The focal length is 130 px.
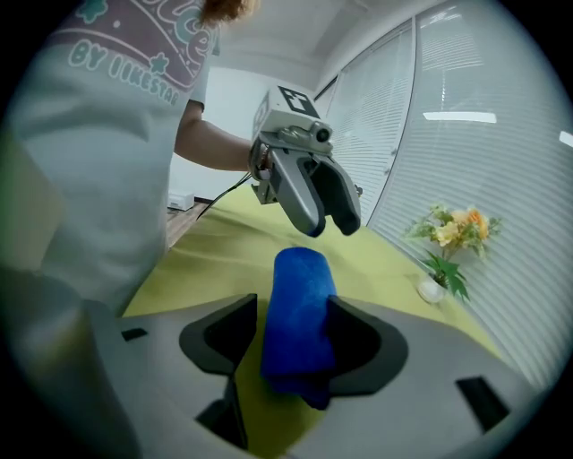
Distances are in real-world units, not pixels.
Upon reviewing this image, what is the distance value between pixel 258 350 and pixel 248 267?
94 mm

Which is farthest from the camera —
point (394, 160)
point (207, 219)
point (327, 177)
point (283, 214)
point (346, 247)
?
point (394, 160)

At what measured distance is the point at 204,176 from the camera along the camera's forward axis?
2.057m

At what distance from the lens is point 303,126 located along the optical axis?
0.461ft

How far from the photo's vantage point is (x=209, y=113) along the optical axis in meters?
1.621

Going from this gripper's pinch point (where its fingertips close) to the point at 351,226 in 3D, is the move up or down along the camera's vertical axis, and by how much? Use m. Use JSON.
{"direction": "up", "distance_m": 0.055}

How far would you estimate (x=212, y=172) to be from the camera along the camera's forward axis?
2.066m

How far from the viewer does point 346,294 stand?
161mm

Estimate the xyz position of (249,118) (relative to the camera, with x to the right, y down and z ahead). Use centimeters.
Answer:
(-66.0, -180.0, 180.5)

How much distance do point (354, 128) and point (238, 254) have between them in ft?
3.583

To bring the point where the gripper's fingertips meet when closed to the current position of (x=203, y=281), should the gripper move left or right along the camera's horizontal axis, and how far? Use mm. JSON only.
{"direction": "left", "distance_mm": 81}

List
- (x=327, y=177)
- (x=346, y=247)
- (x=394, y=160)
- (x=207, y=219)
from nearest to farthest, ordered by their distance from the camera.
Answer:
(x=327, y=177)
(x=207, y=219)
(x=346, y=247)
(x=394, y=160)

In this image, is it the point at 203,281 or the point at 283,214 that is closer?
the point at 203,281

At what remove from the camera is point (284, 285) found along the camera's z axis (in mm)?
96

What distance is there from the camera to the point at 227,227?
23.0 cm

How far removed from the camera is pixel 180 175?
1941 millimetres

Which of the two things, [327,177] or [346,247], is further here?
[346,247]

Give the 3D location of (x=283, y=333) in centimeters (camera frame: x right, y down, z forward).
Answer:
(-0.4, 6.2, 6.9)

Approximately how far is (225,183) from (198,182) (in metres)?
0.504

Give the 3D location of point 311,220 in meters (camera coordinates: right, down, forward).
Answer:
(0.016, -0.006, 0.101)

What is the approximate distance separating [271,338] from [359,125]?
112.3 cm

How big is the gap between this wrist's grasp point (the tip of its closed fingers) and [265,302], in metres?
0.031

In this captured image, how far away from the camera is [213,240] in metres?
0.184

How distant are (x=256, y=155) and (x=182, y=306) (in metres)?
0.167

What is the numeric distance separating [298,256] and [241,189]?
1.635ft

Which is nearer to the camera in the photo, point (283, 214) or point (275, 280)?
point (275, 280)

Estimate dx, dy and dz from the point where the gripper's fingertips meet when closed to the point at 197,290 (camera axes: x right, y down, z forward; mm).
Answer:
(-80, 6, 0)
